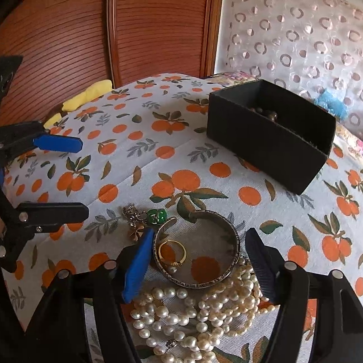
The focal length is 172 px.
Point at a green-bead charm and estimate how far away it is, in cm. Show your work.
Position in the image: (157, 216)
Endpoints: (146, 217), (168, 215)
Apparent size = sqrt((168 - 146)**2 + (217 - 215)**2) = 22 px
Physical size ~ 1.7 cm
Distance = focal length * physical size / apparent size = 172 * 1.7 / 22 = 13.3 cm
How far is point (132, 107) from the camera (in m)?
0.242
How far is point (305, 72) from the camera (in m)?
1.250
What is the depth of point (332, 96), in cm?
120.4
